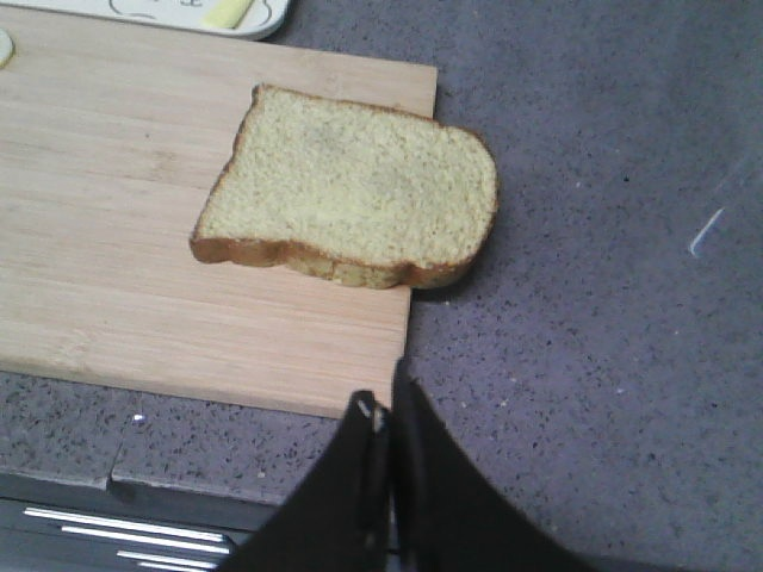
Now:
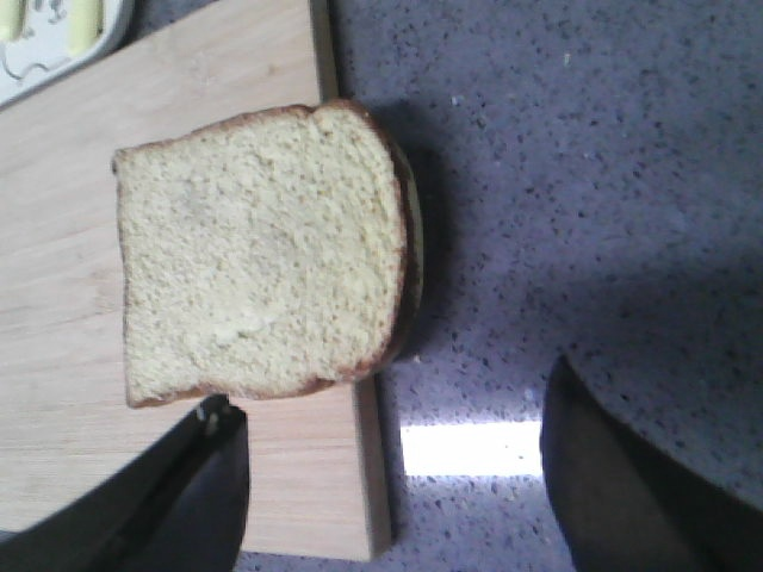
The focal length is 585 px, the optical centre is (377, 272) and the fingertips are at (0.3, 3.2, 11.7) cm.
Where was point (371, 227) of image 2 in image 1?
[474, 195]
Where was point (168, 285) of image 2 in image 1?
[280, 173]
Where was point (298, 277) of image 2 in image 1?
[409, 203]
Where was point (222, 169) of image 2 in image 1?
[361, 127]
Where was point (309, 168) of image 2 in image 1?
[435, 151]
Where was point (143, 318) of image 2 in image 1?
[241, 185]
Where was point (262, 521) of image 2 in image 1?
[285, 370]
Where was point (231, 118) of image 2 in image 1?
[379, 106]
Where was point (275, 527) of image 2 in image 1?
[298, 377]
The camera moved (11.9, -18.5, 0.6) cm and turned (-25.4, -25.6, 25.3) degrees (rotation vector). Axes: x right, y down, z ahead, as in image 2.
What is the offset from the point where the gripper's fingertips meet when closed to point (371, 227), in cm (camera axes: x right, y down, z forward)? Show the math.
Match in image 1: (474, 195)
Lens distortion: small
Corrected for the turn = (474, 195) rotated by (25.4, 25.6, -25.3) degrees = (700, -282)
Shift in y = -282 - 227 = -509 px
Pixels from centre = -282 - 272 = -554 px
Depth = (focal length × move down - pixels from centre × move ahead) / shift = (585 × (-18.5) - (-554) × 0.6) / (-509) = (-10822.5 - (-332.4)) / (-509) = -10490.1 / (-509) = 20.6 cm
Right of the camera = (x - centre x) × depth / focal length = (371 - 377) × 20.6 / 585 = -0.2 cm
Down from the camera = (y - centre y) × depth / focal length = (227 - 272) × 20.6 / 585 = -1.6 cm
Offset = (right, down, depth) - fingertips = (-0.2, -1.6, 20.6) - (0.3, 3.2, 11.7) = (-0.5, -4.8, 8.9) cm
Between the fingers? no
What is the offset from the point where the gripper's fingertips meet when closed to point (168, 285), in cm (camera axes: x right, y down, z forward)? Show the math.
Match in image 1: (280, 173)
Lens distortion: small
Corrected for the turn = (280, 173) rotated by (25.4, 25.6, -25.3) degrees = (441, -132)
Shift in y = -132 - 285 = -417 px
Pixels from centre = -132 - 272 = -404 px
Depth = (focal length × move down - pixels from centre × move ahead) / shift = (585 × (-18.5) - (-404) × 0.6) / (-417) = (-10822.5 - (-242.4)) / (-417) = -10580.1 / (-417) = 25.4 cm
Right of the camera = (x - centre x) × depth / focal length = (168 - 377) × 25.4 / 585 = -9.1 cm
Down from the camera = (y - centre y) × depth / focal length = (285 - 272) × 25.4 / 585 = 0.6 cm
Offset = (right, down, depth) - fingertips = (-9.1, 0.6, 25.4) - (0.3, 3.2, 11.7) = (-9.4, -2.6, 13.7) cm
Between the fingers? no
